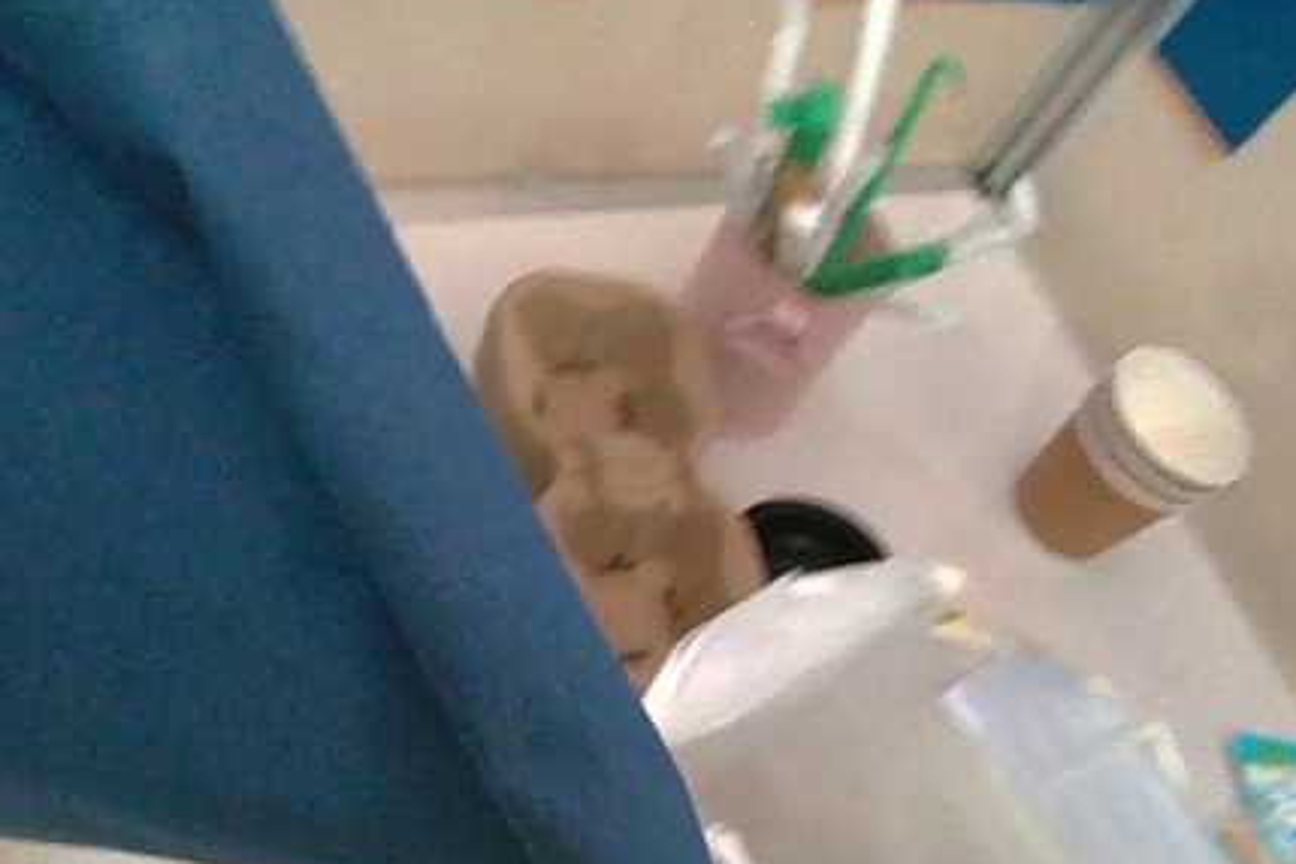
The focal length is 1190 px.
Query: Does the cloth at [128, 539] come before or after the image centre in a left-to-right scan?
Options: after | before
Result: before
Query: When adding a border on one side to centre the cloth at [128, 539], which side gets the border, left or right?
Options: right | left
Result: left
